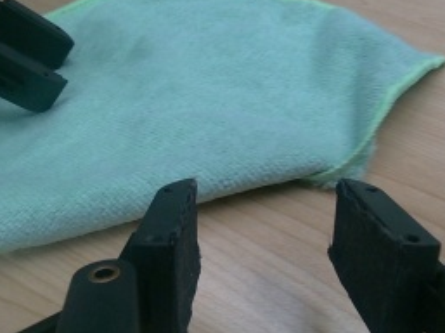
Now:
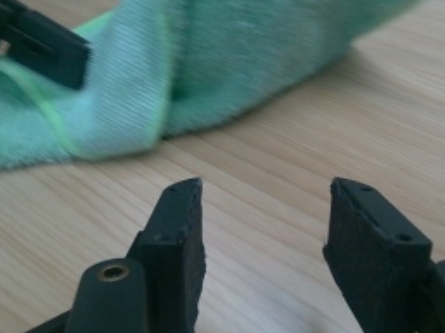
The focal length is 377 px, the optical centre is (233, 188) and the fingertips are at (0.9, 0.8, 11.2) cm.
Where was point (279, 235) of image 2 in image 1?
[278, 229]
